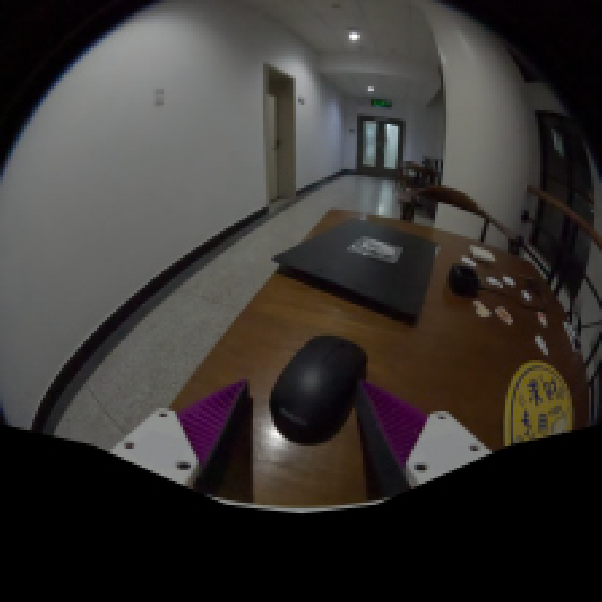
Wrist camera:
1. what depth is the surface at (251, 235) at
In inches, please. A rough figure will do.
Roughly 97 inches
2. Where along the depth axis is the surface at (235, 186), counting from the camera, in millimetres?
Roughly 2163 millimetres
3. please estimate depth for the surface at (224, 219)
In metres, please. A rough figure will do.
Roughly 2.19 metres
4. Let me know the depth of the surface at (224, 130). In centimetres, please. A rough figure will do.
Roughly 167 centimetres
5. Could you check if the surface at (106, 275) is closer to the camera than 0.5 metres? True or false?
False
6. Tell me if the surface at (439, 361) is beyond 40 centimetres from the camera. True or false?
False
